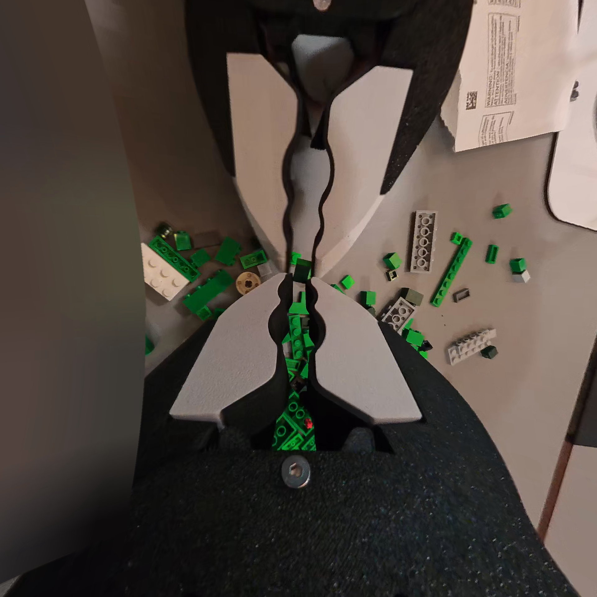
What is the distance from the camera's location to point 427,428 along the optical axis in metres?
0.061

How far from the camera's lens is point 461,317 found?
0.225m

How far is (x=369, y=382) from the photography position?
0.072 metres

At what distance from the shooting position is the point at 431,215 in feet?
0.648

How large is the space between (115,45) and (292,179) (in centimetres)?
11.4

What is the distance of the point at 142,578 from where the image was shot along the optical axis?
1.48 inches

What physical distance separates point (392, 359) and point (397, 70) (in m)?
0.097

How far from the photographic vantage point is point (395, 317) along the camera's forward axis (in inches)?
7.73

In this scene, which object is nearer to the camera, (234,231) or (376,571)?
(376,571)

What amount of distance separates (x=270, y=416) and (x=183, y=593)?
0.038 m

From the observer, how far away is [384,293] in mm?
199

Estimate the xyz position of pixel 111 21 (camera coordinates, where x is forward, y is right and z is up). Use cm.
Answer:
(13.3, -9.9, 14.7)

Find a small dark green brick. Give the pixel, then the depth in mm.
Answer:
[302,270], 137 mm

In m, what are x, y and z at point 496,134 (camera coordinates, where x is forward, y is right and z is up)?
(0.196, 0.155, 0.128)

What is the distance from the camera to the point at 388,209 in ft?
0.632

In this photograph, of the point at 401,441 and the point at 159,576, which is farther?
the point at 401,441

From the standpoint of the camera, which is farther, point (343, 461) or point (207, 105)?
point (207, 105)

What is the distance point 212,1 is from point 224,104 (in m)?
0.027
